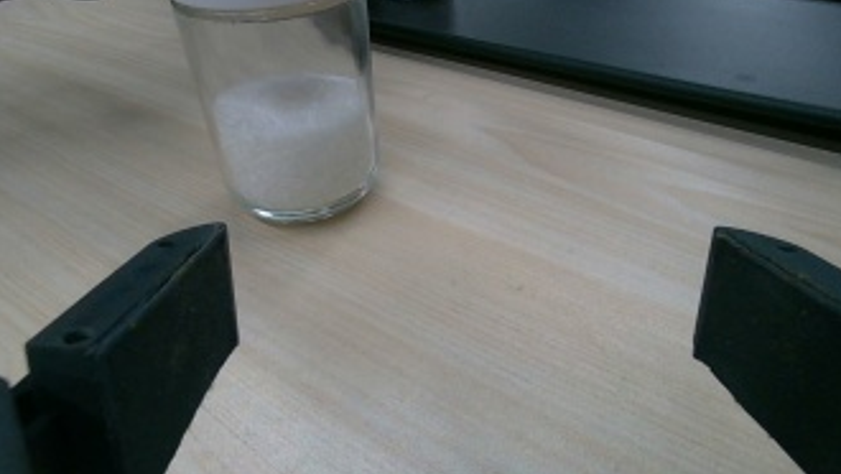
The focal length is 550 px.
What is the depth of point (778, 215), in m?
0.204
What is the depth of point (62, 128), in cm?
27.2
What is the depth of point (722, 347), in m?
0.091
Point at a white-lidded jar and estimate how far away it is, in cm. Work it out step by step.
Position in the image: (279, 85)
Opposite edges: (191, 68), (371, 51)
Span in pixels = √((371 − 191)² + (68 − 51)²) = 181 px
Physical span ≈ 5.6 cm
Distance from the camera = focal length × physical span ÷ span in pixels = 550 × 5.6 ÷ 181 = 17.0 cm
